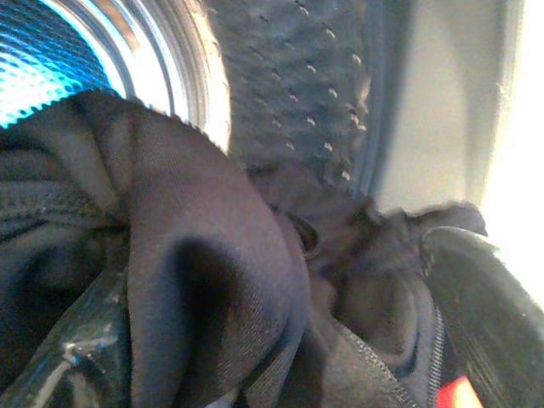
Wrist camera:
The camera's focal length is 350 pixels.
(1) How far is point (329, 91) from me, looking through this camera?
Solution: Approx. 0.381 m.
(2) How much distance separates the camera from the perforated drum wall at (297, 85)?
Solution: Approx. 0.411 m.
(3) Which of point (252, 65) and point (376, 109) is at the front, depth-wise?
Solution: Point (376, 109).
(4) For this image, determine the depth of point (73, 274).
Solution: Approx. 0.085 m.
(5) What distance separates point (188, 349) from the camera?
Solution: Approx. 0.070 m.
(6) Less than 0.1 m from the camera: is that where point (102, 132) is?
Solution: Yes.
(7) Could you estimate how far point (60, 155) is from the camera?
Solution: Approx. 0.086 m.
